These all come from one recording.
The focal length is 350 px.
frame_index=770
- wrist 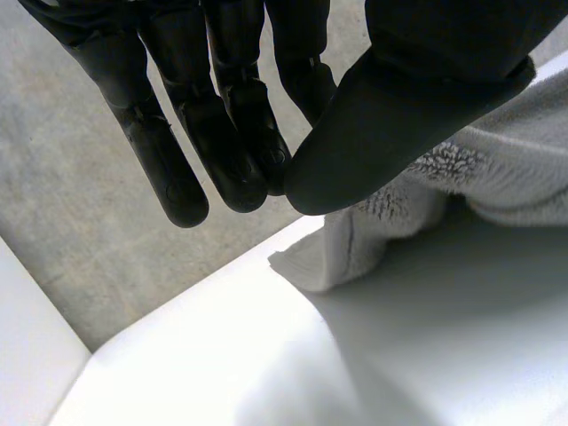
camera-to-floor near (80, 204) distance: 0.58 meters
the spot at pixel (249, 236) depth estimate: 0.65 meters
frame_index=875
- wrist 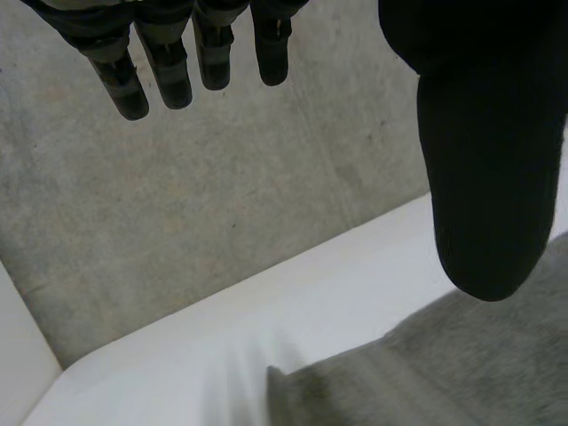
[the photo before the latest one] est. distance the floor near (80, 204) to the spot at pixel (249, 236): 0.29 meters
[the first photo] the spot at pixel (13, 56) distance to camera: 0.54 meters
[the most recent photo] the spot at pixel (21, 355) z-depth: 0.50 meters
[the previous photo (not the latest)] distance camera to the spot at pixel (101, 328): 0.60 meters
